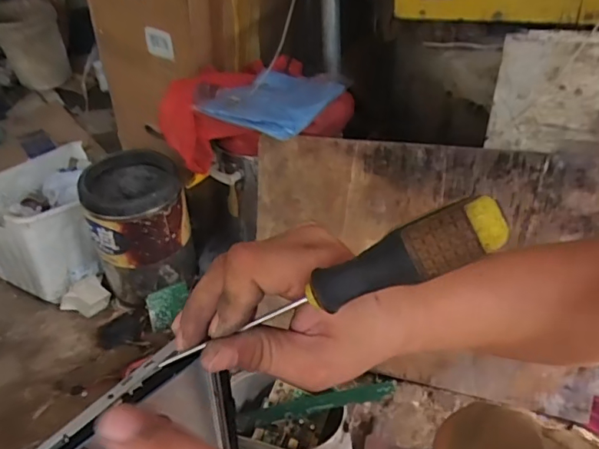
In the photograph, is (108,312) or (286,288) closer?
(286,288)

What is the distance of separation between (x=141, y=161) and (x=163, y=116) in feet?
0.694

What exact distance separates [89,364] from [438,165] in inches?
35.50

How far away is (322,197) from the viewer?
1056 mm

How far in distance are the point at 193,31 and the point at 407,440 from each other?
1020 millimetres

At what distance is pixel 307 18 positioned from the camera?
1233 mm

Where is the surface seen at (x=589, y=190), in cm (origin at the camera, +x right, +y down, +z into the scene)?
(50.9, -6.0, 87.0)

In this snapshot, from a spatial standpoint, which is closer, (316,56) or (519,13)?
(519,13)

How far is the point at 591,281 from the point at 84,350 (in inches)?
48.12

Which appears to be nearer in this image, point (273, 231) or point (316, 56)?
point (273, 231)

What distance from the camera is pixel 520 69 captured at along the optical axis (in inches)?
37.48

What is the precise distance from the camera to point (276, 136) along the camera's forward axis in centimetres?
106.1

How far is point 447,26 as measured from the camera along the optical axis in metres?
1.233

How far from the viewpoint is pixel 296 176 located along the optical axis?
1.062m

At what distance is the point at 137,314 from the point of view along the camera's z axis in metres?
1.296

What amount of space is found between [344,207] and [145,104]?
744 mm

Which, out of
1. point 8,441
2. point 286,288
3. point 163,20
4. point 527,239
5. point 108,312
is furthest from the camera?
point 108,312

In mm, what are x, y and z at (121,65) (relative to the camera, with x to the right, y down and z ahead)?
(-503, -448, 1401)

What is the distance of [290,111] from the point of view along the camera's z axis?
1.102 metres

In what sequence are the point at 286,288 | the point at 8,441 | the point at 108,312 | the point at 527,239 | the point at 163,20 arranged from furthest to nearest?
the point at 108,312, the point at 163,20, the point at 8,441, the point at 527,239, the point at 286,288

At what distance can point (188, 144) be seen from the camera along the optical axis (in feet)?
3.776

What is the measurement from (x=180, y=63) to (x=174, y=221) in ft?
1.343

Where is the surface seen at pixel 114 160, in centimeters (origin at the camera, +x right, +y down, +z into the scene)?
(-47.6, -16.5, 127.6)
